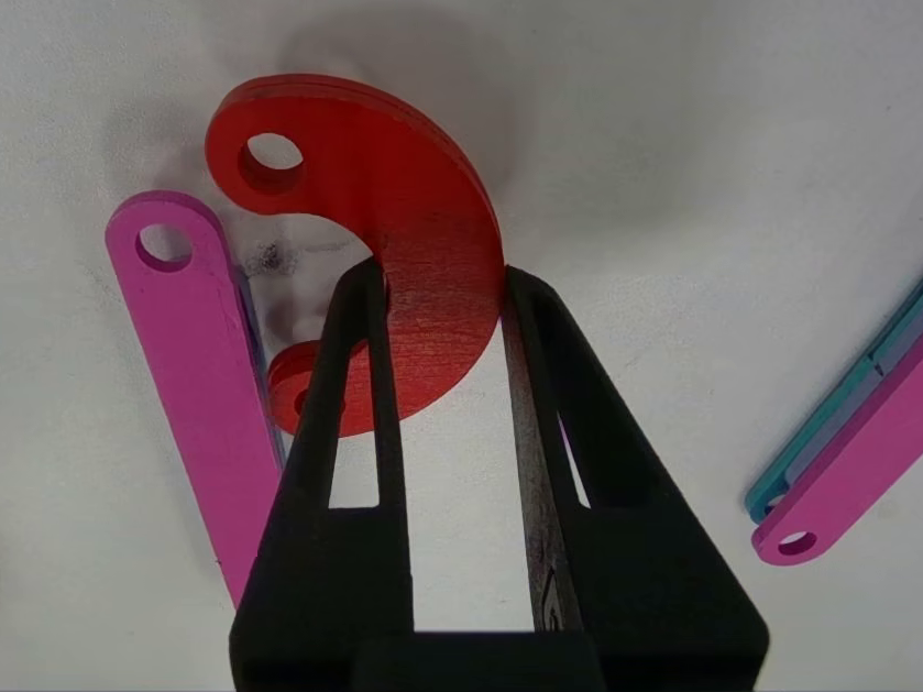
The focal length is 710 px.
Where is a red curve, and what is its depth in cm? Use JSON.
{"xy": [398, 243], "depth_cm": 11.7}
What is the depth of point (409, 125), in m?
0.112
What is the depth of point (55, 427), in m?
0.160
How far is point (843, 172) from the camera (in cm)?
13.0
